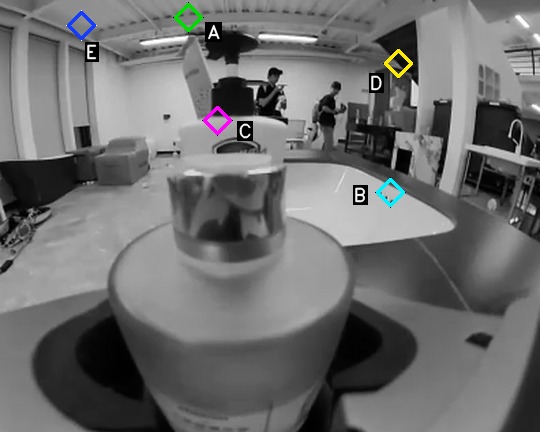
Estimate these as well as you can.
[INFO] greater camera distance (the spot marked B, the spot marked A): The spot marked A.
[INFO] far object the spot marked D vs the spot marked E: The spot marked D.
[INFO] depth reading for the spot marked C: 12 cm.
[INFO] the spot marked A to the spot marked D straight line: 421 cm.
